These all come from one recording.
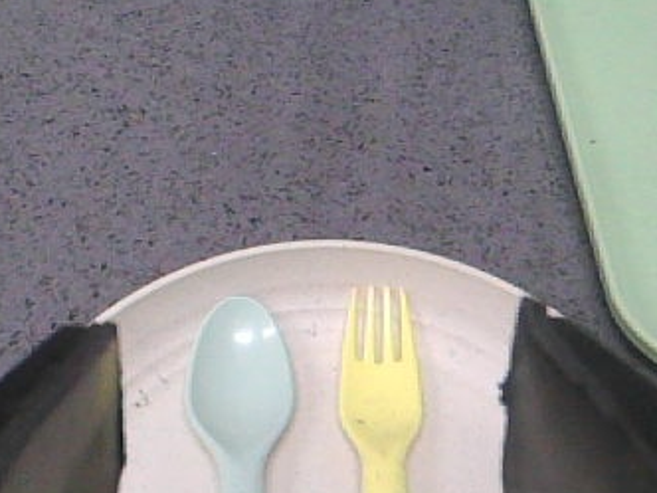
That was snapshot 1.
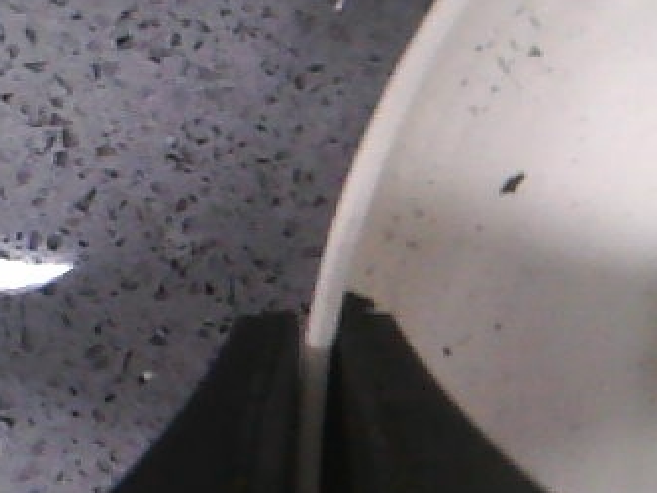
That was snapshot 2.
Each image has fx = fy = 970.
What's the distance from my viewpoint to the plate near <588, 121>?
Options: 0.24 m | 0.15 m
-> 0.15 m
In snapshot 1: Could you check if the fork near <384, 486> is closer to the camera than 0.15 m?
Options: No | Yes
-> No
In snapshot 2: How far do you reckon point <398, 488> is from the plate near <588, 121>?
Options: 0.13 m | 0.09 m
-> 0.09 m
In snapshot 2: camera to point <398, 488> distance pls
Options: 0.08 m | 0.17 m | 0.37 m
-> 0.08 m
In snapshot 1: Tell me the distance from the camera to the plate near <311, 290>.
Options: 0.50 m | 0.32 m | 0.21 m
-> 0.32 m
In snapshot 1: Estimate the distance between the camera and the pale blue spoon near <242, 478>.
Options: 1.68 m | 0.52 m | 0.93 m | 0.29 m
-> 0.29 m
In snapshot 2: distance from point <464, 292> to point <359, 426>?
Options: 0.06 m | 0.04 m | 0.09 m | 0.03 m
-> 0.06 m
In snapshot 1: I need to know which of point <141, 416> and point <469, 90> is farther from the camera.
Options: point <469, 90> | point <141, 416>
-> point <469, 90>
